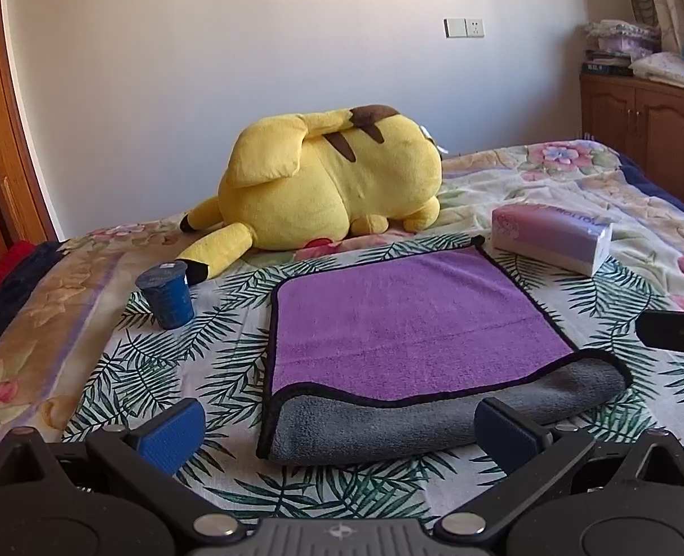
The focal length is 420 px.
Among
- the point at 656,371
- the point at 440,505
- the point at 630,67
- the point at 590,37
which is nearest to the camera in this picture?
the point at 440,505

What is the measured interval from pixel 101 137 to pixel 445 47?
1.482 metres

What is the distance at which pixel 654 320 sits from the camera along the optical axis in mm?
155

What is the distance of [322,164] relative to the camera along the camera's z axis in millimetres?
672

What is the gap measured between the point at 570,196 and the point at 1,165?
6.208ft

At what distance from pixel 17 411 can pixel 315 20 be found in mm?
1593

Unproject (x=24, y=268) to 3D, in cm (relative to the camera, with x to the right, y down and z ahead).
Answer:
(-63.7, -3.0, 66.7)

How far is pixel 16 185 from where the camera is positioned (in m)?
1.321

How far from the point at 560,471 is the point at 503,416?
43 mm

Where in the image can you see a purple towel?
(412, 325)

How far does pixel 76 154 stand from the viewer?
4.951 ft

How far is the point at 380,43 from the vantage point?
58.63 inches

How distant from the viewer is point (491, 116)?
65.30 inches

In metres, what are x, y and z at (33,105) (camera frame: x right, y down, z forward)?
(-1.350, -0.787, 1.360)

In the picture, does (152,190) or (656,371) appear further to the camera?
(152,190)

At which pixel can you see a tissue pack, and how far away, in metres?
[553,238], 0.483 metres

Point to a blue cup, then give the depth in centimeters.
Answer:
[167, 294], 46.6 centimeters

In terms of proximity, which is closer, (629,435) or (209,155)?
(629,435)

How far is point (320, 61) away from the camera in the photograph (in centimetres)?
150.0

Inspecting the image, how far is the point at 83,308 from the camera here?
22.38 inches

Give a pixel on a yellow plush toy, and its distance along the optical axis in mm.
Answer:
[333, 179], 676 mm
